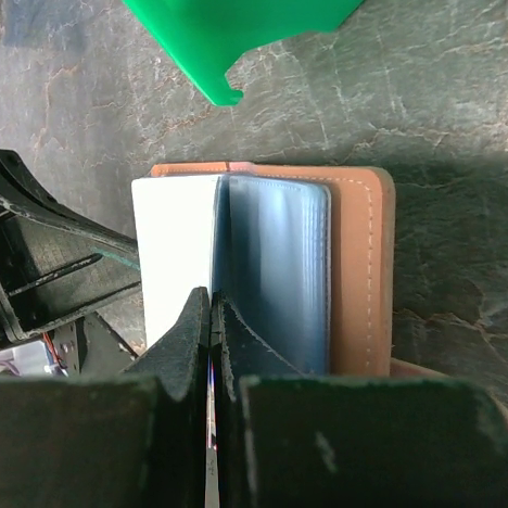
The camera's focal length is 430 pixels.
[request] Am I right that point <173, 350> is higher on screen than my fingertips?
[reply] no
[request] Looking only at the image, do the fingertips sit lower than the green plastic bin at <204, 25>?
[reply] yes
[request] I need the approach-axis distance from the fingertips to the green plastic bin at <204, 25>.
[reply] 1.5 cm
